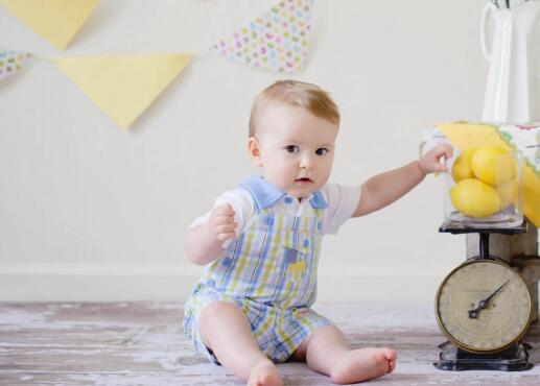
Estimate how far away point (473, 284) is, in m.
2.344
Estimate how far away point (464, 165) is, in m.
2.378
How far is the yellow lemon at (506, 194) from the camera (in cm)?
234.8
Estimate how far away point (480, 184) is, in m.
2.345
